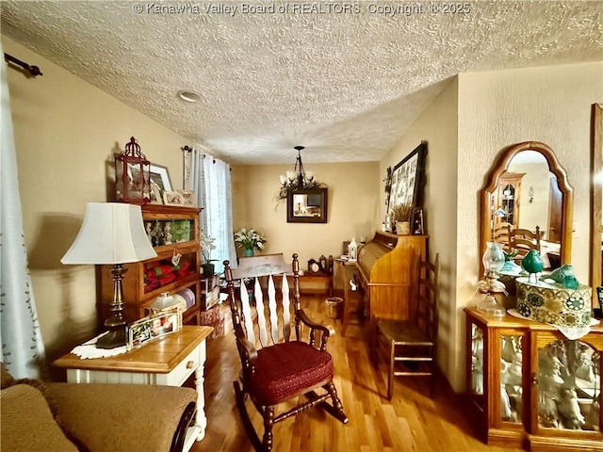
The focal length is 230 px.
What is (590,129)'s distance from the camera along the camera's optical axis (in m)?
1.53

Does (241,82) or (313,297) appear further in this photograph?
(313,297)

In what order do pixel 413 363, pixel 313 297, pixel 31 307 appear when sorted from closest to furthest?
pixel 31 307
pixel 413 363
pixel 313 297

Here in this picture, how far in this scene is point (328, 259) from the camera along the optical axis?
4031 millimetres

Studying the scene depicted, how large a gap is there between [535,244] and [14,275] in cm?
306

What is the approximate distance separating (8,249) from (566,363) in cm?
314

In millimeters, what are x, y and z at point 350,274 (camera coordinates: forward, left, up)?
(3914, -832, -832)

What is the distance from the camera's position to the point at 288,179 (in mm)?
3350

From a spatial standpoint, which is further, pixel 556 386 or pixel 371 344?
pixel 371 344

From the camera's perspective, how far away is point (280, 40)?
4.11 feet

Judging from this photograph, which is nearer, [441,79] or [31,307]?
[31,307]

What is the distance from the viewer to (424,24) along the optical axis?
3.80 feet

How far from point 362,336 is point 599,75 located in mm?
2847

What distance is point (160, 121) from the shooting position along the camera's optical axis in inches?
91.4

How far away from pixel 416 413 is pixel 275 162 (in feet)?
12.2

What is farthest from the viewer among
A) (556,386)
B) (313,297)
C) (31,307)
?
(313,297)

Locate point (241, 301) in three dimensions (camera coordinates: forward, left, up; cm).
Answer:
(171, 45, -57)

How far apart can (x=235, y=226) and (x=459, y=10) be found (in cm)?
397

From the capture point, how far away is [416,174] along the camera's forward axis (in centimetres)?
225

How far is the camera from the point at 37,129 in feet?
4.46

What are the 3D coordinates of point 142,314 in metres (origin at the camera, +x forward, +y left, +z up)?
(1.68, 1.17, -0.65)

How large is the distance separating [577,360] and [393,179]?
7.45 ft

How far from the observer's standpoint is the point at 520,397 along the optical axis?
4.65 ft
